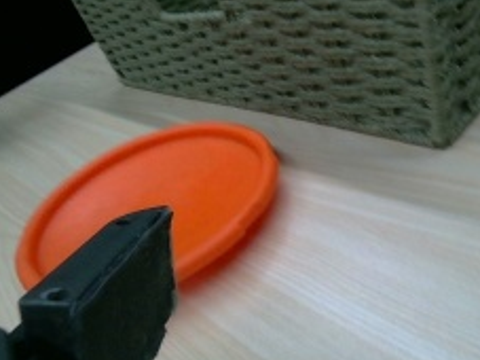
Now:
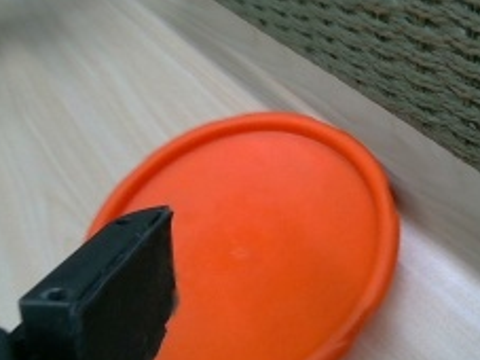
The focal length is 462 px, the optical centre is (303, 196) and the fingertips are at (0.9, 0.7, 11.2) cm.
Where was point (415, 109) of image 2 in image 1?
[283, 97]
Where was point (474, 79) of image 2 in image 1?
[303, 49]
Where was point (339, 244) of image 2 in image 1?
[236, 191]
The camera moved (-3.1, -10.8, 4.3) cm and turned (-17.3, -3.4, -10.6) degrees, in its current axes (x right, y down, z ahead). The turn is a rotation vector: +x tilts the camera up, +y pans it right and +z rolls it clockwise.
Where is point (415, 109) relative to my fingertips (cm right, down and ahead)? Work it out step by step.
In image 1: (283, 97)
Lens distortion: small
Without the rotation = (283, 97) rotated by (17.3, 3.4, 10.6) degrees = (345, -63)
Shift in y = -63 − 109 = -172 px
Pixels from centre = -63 − 196 = -259 px
Depth = (focal length × move down − pixels from centre × move ahead) ÷ shift = (462 × (-10.8) − (-259) × 4.3) ÷ (-172) = (-4989.6 − (-1113.7)) ÷ (-172) = -3875.9 ÷ (-172) = 22.5 cm
Right of the camera = (x − centre x) × depth ÷ focal length = (415 − 303) × 22.5 ÷ 462 = 5.5 cm
Down from the camera = (y − centre y) × depth ÷ focal length = (109 − 196) × 22.5 ÷ 462 = -4.2 cm
Offset = (right, down, depth) − fingertips = (5.5, -4.2, 22.5) − (0.9, 0.7, 11.2) = (4.6, -4.9, 11.3) cm
Between the fingers? no
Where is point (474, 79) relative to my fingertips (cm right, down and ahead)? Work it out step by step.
In image 1: (303, 49)
Lens distortion: small
Without the rotation = (303, 49) rotated by (17.3, 3.4, 10.6) degrees = (379, -121)
Shift in y = -121 − 79 = -200 px
Pixels from centre = -121 − 196 = -317 px
Depth = (focal length × move down − pixels from centre × move ahead) ÷ shift = (462 × (-10.8) − (-317) × 4.3) ÷ (-200) = (-4989.6 − (-1363.1)) ÷ (-200) = -3626.5 ÷ (-200) = 18.1 cm
Right of the camera = (x − centre x) × depth ÷ focal length = (474 − 303) × 18.1 ÷ 462 = 6.7 cm
Down from the camera = (y − centre y) × depth ÷ focal length = (79 − 196) × 18.1 ÷ 462 = -4.6 cm
Offset = (right, down, depth) − fingertips = (6.7, -4.6, 18.1) − (0.9, 0.7, 11.2) = (5.8, -5.3, 6.9) cm
Between the fingers? no
